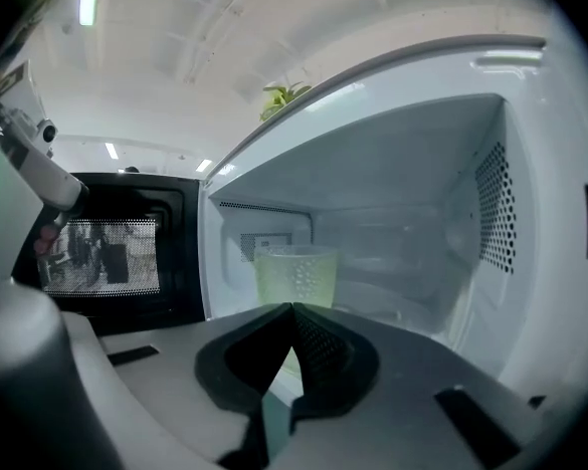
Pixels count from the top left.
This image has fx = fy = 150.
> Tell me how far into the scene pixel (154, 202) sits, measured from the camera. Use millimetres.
The depth is 168mm.
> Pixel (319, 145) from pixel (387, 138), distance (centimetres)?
Estimated: 3.9cm.
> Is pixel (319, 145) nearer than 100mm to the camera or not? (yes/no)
Yes
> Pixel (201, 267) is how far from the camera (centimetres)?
20.9cm from the camera.
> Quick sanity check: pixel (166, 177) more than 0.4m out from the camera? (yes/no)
No
